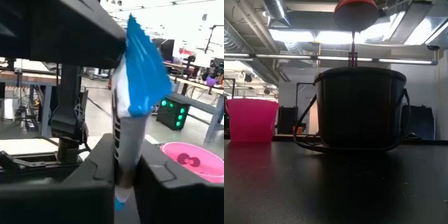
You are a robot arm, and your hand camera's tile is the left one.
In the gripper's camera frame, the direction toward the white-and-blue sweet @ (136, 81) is up.
